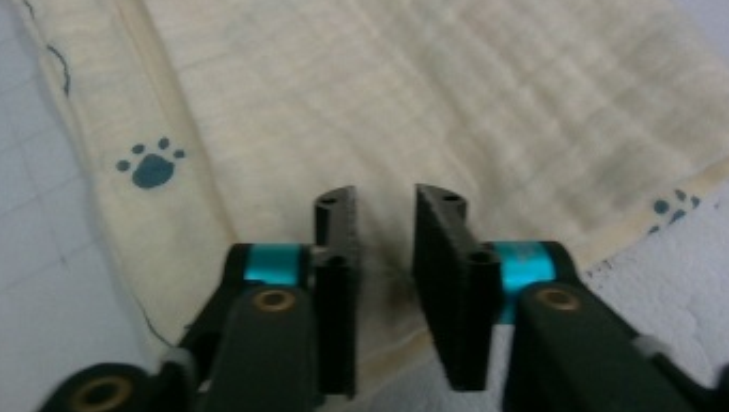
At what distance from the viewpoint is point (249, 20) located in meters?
0.143

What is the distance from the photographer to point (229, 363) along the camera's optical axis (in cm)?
5.4

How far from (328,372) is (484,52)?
104 mm

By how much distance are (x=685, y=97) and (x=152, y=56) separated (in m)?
0.154

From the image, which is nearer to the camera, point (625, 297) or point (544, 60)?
point (625, 297)

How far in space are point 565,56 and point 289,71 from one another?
80 mm

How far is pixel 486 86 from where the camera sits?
0.134 meters

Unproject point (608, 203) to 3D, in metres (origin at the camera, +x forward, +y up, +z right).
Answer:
(0.120, 0.001, 0.061)

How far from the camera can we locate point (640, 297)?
11.1 cm

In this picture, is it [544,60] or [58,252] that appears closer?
[58,252]

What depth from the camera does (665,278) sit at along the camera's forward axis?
0.113 m

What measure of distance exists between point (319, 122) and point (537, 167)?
59 mm

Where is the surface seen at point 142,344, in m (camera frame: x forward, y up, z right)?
(0.105, -0.032, -0.052)

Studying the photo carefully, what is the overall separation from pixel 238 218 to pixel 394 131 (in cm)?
4.8

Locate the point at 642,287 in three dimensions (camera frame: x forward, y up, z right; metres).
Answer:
(0.112, -0.019, 0.065)

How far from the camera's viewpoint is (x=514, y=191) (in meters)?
0.121

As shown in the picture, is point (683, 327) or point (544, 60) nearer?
point (683, 327)

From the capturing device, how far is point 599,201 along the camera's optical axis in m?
0.121

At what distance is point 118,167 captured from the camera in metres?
0.123

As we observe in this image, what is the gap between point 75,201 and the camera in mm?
119

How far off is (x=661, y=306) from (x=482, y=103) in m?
0.066
